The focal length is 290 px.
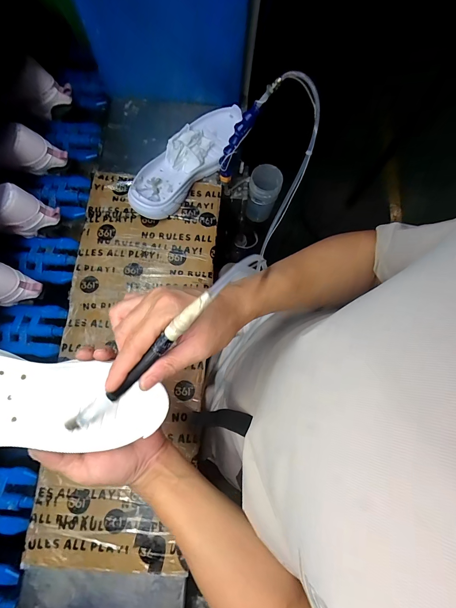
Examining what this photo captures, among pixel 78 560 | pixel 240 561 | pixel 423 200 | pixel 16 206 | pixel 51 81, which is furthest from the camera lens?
pixel 423 200

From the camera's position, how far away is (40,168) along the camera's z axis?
57.6 cm

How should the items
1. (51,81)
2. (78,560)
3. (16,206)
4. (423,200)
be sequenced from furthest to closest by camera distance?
(423,200)
(51,81)
(16,206)
(78,560)

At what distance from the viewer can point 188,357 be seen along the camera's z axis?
10.28 inches

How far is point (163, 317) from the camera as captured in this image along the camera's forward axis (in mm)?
248

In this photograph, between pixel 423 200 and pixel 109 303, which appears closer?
pixel 109 303

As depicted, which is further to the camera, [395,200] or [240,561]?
[395,200]

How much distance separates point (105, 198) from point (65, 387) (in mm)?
409

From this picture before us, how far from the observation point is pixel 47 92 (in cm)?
61.0

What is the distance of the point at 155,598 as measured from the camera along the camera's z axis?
16.15 inches

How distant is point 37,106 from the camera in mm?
616

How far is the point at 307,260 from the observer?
338 millimetres

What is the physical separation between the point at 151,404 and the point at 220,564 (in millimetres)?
183

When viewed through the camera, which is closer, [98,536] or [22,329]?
[98,536]

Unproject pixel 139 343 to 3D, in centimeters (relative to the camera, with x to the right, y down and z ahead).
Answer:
(-7.4, 3.4, 24.6)

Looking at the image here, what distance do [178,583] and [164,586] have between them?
0.021m

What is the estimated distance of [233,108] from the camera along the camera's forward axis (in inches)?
23.48

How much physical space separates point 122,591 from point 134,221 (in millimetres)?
592

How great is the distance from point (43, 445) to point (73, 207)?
1.576 ft

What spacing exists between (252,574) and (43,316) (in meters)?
0.512

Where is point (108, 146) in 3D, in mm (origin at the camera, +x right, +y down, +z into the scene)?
(-239, -312, 596)

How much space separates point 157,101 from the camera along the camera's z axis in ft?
2.050

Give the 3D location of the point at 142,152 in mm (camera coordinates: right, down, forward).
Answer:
(-177, -310, 615)
